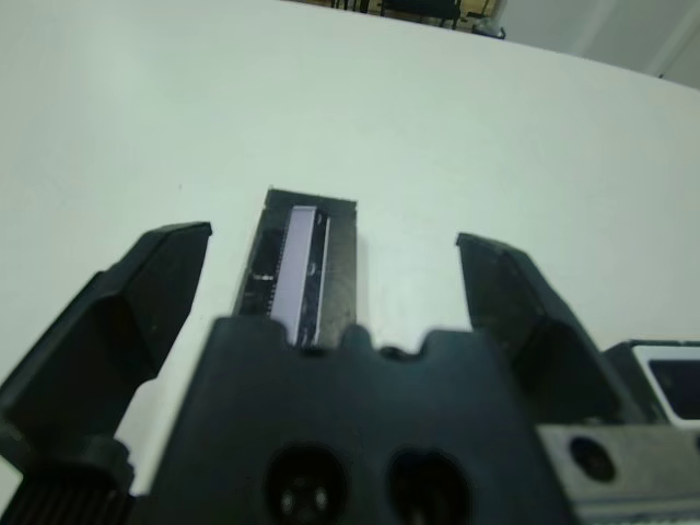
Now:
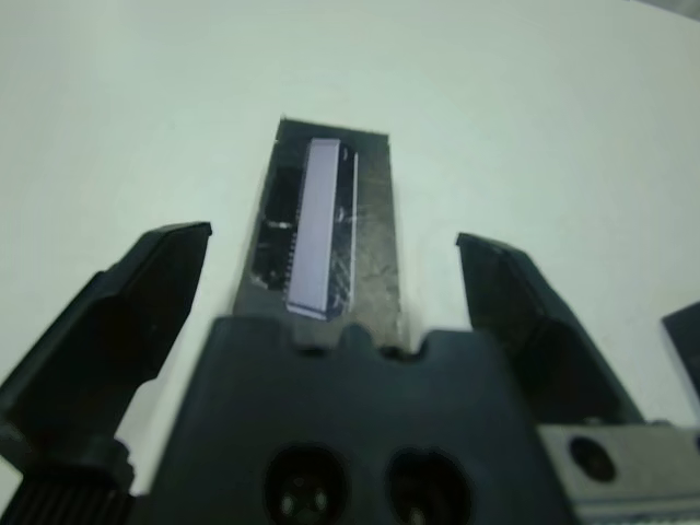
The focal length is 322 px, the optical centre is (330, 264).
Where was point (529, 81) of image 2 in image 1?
[490, 145]
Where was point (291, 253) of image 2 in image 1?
[270, 301]
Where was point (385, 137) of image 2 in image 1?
[354, 203]
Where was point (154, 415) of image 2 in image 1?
[154, 435]
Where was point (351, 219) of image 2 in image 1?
[321, 272]
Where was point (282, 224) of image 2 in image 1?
[265, 277]
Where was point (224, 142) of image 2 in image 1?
[223, 204]
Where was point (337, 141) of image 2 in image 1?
[313, 208]
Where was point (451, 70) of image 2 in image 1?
[420, 137]
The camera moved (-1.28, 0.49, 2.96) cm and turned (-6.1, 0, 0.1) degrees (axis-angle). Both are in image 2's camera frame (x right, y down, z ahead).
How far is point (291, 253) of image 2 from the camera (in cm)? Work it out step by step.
In image 1: (270, 301)
Lens distortion: small
Corrected for the turn = (270, 301) rotated by (6.1, 0, -0.1) degrees = (270, 267)
Parallax in x = 270 − 291 = -21 px
Pixels from centre = 270 − 330 = -60 px
Depth = (focal length × move right − pixels from centre × move ahead) ÷ parallax = (322 × (-1.28) − (-60) × 2.96) ÷ (-21) = (-412.16 − (-177.6)) ÷ (-21) = -234.56 ÷ (-21) = 11.2 cm
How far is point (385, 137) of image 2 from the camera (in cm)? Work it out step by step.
In image 1: (354, 203)
Lens distortion: small
Corrected for the turn = (354, 203) rotated by (6.1, 0, -0.1) degrees = (354, 167)
Parallax in x = 354 − 385 = -31 px
Pixels from centre = 354 − 330 = 24 px
Depth = (focal length × move right − pixels from centre × move ahead) ÷ parallax = (322 × (-1.28) − 24 × 2.96) ÷ (-31) = (-412.16 − 71.04) ÷ (-31) = -483.2 ÷ (-31) = 15.6 cm
